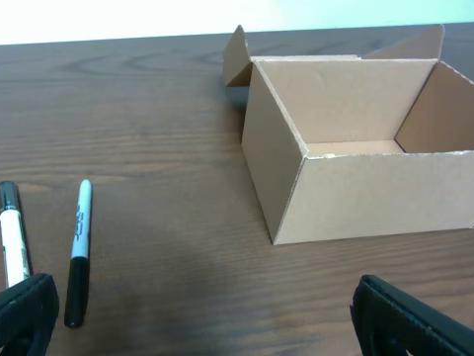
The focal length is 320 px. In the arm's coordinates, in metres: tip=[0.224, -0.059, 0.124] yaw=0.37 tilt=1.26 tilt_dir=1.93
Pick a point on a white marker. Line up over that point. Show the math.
White marker: pixel (15, 250)
Going straight down, the gripper lands: below the picture
Offset right in the picture ≈ -0.133 m
Offset up in the picture ≈ 0.088 m
Picture right, in the arm's axes = (cos(yaw), sin(yaw)) = (cos(0.37), sin(0.37)) = (0.932, 0.362)
Picture up, in the arm's axes = (-sin(yaw), cos(yaw)) = (-0.362, 0.932)
Move = offset right · picture right + offset up · picture up = -0.133 · (0.932, 0.362) + 0.088 · (-0.362, 0.932) = (-0.156, 0.034) m
Target = tip + move = (0.224, -0.059) + (-0.156, 0.034) = (0.068, -0.025) m
Distance to move = √((-0.156)² + 0.034²) = 0.160 m
Already lined up (within 0.02 m)? 0.160 ≥ 0.02, so no
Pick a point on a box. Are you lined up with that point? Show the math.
Box: pixel (379, 137)
Going straight down, the gripper lands: below the picture
Offset right in the picture ≈ 0.219 m
Offset up in the picture ≈ 0.266 m
Picture right, in the arm's axes = (cos(yaw), sin(yaw)) = (cos(0.37), sin(0.37)) = (0.932, 0.362)
Picture up, in the arm's axes = (-sin(yaw), cos(yaw)) = (-0.362, 0.932)
Move = offset right · picture right + offset up · picture up = 0.219 · (0.932, 0.362) + 0.266 · (-0.362, 0.932) = (0.108, 0.327) m
Target = tip + move = (0.224, -0.059) + (0.108, 0.327) = (0.332, 0.268) m
Distance to move = √(0.108² + 0.327²) = 0.344 m
Lined up (within 0.02 m)? 0.344 ≥ 0.02, so no
